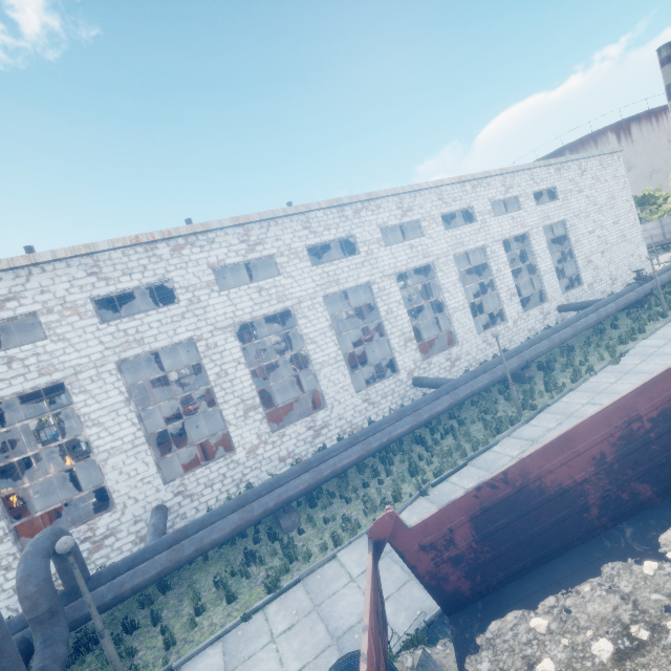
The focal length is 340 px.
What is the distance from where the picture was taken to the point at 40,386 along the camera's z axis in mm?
11789

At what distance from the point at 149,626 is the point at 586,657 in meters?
9.87

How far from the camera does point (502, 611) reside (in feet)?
14.2

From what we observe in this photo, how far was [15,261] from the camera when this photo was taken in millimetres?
11453

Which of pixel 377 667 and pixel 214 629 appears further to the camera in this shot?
pixel 214 629

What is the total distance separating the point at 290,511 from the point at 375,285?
1137 centimetres

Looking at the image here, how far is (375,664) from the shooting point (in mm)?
3594

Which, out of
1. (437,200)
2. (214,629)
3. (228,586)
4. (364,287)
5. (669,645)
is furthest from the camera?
(364,287)

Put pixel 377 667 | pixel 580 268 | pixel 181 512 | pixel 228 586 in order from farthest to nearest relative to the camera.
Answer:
1. pixel 580 268
2. pixel 181 512
3. pixel 228 586
4. pixel 377 667

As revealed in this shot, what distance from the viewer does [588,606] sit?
371 centimetres

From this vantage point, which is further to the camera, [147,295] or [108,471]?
[147,295]

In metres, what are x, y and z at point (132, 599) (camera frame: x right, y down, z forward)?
(-5.96, 7.75, 9.86)

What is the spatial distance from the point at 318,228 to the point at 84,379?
11.6 meters

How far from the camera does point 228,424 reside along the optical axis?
556 inches

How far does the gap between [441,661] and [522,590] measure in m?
2.41

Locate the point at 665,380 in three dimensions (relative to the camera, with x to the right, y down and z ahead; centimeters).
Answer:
(391, 53, 398)

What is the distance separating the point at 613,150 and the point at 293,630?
38.7 meters

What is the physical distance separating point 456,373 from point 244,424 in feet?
39.9

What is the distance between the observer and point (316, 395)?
18922 millimetres

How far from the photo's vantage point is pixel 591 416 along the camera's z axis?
4152 mm

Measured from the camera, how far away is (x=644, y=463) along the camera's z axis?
13.5 feet

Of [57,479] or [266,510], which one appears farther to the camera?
[57,479]

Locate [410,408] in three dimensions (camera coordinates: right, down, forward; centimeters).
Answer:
(312, 303, 1397)
